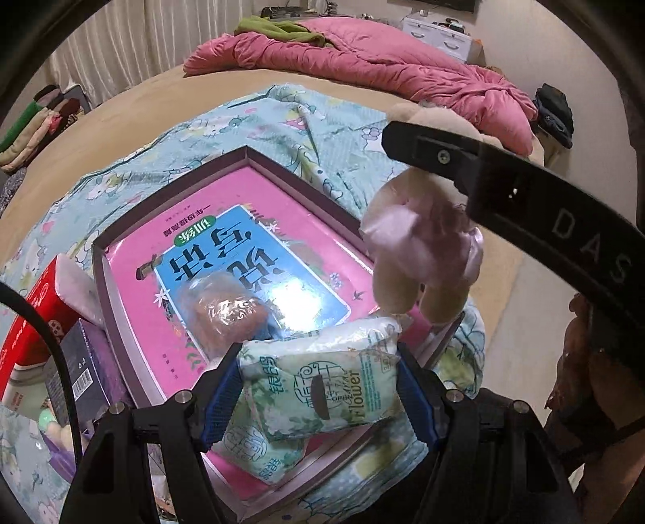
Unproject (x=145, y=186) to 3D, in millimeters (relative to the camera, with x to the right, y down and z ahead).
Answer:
(-264, -145, 286)

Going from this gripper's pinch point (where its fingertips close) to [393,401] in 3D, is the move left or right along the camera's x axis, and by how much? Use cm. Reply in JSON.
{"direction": "right", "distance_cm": 3.5}

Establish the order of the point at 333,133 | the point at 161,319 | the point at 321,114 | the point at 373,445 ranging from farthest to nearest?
the point at 321,114, the point at 333,133, the point at 161,319, the point at 373,445

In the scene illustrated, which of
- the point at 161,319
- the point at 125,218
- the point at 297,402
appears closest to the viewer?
the point at 297,402

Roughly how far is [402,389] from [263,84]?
72.9 cm

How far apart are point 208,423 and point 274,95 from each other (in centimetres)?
59.4

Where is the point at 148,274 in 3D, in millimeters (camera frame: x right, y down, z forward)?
(-170, -8, 203)

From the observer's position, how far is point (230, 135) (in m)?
0.343

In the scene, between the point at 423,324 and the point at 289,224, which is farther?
the point at 289,224

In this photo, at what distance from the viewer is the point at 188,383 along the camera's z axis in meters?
0.160

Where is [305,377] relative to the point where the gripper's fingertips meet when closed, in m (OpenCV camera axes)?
(-0.006, 0.006, -0.031)

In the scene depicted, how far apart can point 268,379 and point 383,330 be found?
0.055 m

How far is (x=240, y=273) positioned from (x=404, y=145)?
168 millimetres

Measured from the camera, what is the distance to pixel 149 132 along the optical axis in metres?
0.382

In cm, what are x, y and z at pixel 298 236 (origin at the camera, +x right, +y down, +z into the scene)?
(-2.1, -4.3, 23.2)

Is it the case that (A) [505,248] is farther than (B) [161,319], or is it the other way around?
(A) [505,248]

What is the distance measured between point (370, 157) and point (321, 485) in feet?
1.193

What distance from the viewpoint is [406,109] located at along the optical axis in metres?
0.090

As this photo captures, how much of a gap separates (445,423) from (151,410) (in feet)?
0.326

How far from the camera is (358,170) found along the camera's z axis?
28.7cm

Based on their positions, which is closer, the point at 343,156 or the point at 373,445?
the point at 373,445

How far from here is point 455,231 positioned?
3.41 inches

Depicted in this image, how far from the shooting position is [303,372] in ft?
0.327

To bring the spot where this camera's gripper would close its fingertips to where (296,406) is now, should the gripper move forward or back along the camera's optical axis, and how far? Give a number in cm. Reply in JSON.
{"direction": "back", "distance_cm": 3.0}

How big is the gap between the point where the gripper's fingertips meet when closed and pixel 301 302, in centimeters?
7.2

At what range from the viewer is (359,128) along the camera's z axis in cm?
33.9

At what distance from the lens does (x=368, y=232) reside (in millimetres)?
100
